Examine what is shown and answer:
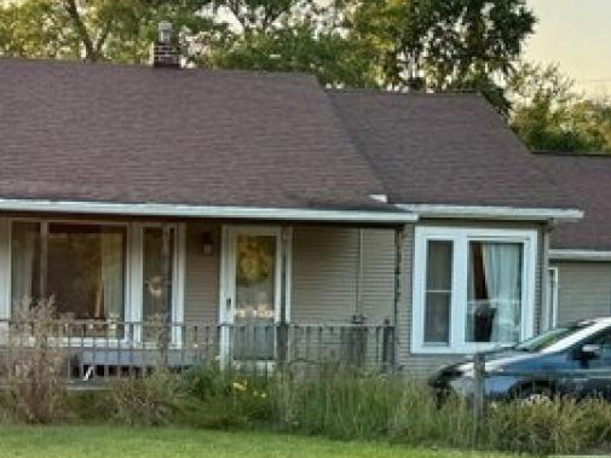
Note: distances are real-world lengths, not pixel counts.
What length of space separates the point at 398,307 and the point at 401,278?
58cm

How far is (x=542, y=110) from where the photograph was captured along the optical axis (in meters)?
47.2

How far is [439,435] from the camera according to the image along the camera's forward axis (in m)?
11.6

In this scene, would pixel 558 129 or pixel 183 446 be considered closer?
pixel 183 446

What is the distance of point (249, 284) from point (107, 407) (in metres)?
5.09

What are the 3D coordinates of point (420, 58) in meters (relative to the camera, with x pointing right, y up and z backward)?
(5.02, 7.51, -47.98)

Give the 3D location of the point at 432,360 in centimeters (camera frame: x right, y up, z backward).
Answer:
(206, -216, -1797)

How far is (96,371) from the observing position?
597 inches

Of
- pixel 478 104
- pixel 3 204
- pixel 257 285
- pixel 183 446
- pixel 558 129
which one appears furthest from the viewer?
pixel 558 129

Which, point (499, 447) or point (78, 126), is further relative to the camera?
point (78, 126)

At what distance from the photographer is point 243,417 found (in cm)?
1233

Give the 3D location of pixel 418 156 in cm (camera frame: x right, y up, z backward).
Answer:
(195, 127, -1909)

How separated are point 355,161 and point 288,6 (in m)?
21.3

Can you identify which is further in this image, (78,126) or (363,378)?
(78,126)

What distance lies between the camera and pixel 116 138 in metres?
17.1

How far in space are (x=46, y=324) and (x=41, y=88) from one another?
711cm

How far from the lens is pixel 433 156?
1917 cm

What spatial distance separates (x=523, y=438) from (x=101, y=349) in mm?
6205

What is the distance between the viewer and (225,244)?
16993 millimetres

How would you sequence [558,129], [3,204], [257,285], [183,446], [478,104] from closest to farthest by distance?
[183,446] → [3,204] → [257,285] → [478,104] → [558,129]

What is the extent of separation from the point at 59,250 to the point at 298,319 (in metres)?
3.95

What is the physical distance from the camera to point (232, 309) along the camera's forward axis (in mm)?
16990

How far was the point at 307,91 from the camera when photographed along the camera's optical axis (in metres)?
20.0
